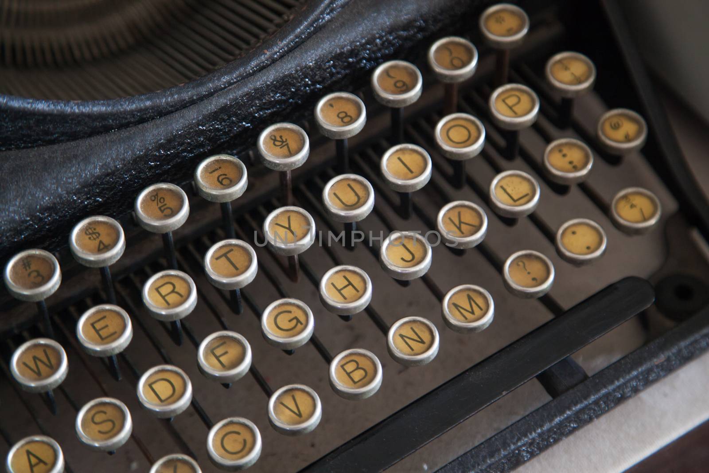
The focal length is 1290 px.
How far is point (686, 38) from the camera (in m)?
0.41
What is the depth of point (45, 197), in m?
0.35
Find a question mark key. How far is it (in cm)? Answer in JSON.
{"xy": [528, 274], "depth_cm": 38.0}
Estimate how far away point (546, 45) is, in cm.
43.7
